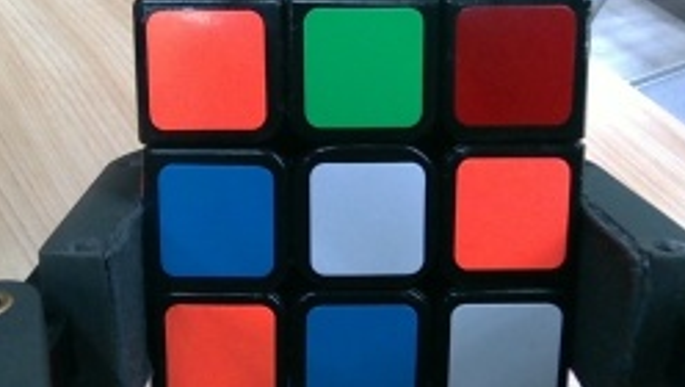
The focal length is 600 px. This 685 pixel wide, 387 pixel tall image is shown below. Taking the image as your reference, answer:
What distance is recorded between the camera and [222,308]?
0.080m

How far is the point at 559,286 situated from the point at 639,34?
296.7 centimetres

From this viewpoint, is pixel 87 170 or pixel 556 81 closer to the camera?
pixel 556 81

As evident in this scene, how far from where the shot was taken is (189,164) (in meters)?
0.076

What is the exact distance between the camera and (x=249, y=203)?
0.078 meters

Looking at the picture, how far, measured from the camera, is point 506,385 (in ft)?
0.281

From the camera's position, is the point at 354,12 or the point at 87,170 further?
the point at 87,170

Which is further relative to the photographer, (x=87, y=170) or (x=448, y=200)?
(x=87, y=170)

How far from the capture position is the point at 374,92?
0.250 feet

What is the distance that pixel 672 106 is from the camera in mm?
2223

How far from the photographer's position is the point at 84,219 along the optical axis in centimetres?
7.3

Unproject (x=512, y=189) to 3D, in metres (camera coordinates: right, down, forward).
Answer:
(0.022, -0.001, 0.080)

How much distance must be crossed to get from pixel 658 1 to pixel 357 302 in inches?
141.97

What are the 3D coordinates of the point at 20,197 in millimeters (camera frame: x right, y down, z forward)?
(-124, 2, 223)

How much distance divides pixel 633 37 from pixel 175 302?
290.4cm

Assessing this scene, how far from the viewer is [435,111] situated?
7.7 cm

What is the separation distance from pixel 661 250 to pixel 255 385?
5.3 centimetres

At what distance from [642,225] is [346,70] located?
4.1 centimetres

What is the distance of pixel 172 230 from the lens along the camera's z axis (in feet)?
0.257

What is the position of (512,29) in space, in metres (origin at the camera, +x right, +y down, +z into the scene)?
(0.021, -0.020, 0.075)
